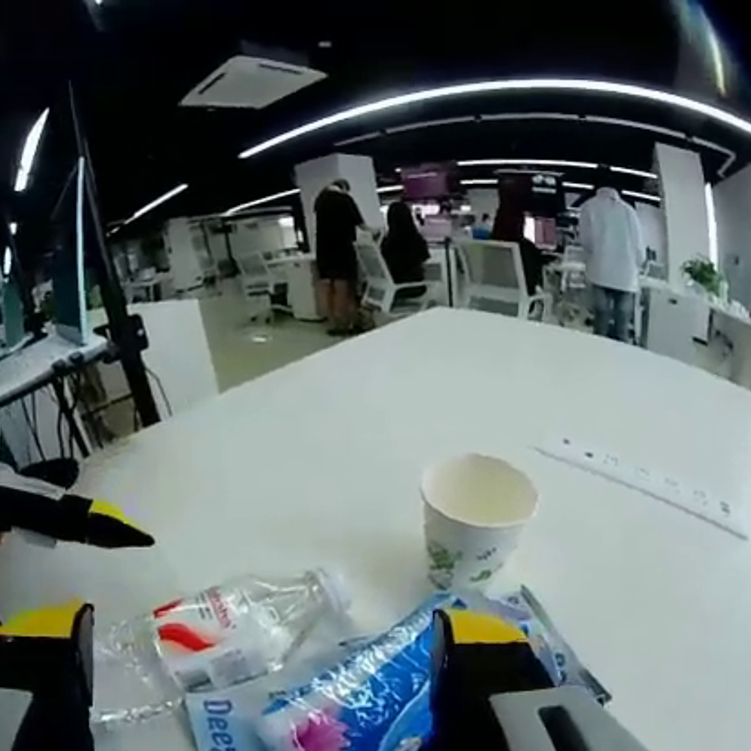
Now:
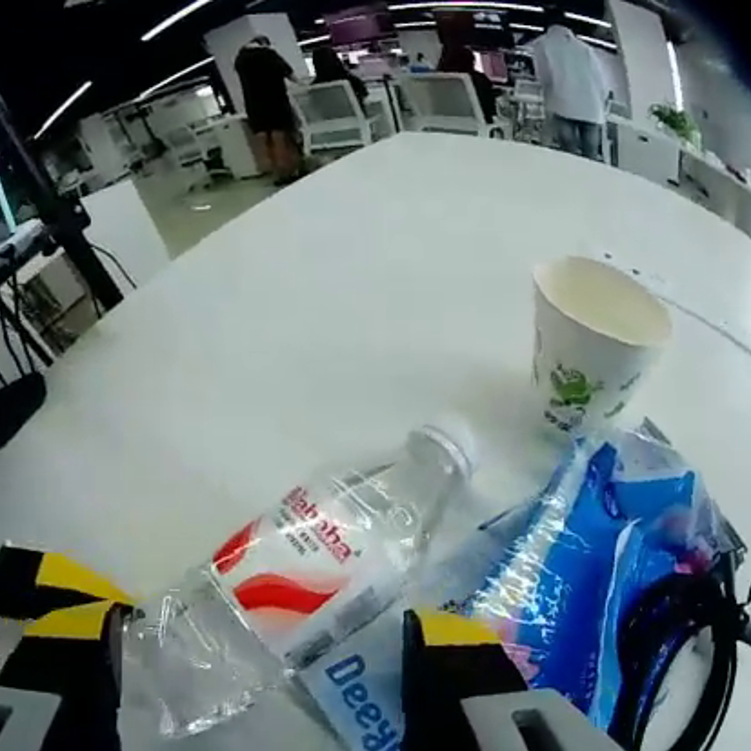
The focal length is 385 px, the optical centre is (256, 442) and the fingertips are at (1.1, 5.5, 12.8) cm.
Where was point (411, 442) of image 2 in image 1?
[306, 576]
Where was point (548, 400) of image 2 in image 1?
[424, 563]
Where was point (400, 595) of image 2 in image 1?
[270, 673]
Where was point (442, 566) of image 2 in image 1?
[307, 662]
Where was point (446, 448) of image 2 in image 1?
[323, 586]
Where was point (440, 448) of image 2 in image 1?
[319, 585]
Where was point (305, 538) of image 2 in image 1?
[207, 611]
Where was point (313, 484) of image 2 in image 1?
[225, 586]
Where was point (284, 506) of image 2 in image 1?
[204, 593]
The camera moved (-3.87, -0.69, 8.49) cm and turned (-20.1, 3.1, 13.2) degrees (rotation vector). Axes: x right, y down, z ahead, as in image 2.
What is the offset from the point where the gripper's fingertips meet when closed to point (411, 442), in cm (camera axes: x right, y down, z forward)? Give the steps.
Same point in image 1: (306, 576)
Lens distortion: small
With the camera's turn undone = (306, 576) rotated by (20.1, -3.1, -13.2) degrees = (295, 425)
Parallax in x = 295 − 411 = -116 px
Pixels from centre = 295 − 256 = 39 px
Depth = (focal length × move right − pixels from centre × move ahead) / parallax = (385 × (-3.87) − 39 × 8.49) / (-116) = (-1489.95 − 331.11) / (-116) = -1821.06 / (-116) = 15.7 cm
Right of the camera ≈ 6.7 cm
Down from the camera ≈ 0.0 cm
Offset = (right, down, depth) − fingertips = (6.7, 0.0, 15.7) − (1.1, 5.5, 12.8) = (5.6, -5.5, 2.9) cm
Would the fingertips close on that exact spot? no
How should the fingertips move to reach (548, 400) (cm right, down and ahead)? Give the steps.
Same point in image 1: (424, 563)
Lens distortion: too large to triangulate
Depth by eye ≈ 14.1 cm
Right of the camera ≈ 13.6 cm
Down from the camera ≈ -1.9 cm
Offset = (right, down, depth) − fingertips = (13.6, -1.9, 14.1) − (1.1, 5.5, 12.8) = (12.5, -7.4, 1.3) cm
Would the fingertips close on that exact spot? no
